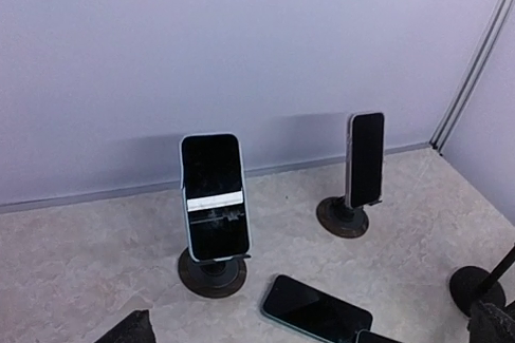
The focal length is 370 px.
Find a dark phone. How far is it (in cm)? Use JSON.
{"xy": [366, 127], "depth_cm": 55.3}
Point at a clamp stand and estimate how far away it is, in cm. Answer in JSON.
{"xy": [345, 222], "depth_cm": 61.9}
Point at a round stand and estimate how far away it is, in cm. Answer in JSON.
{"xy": [218, 280], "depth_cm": 45.7}
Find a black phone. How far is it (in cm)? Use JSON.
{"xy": [293, 303], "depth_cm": 46.2}
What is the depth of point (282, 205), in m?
0.63
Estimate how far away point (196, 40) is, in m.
0.48
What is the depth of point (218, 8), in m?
0.47
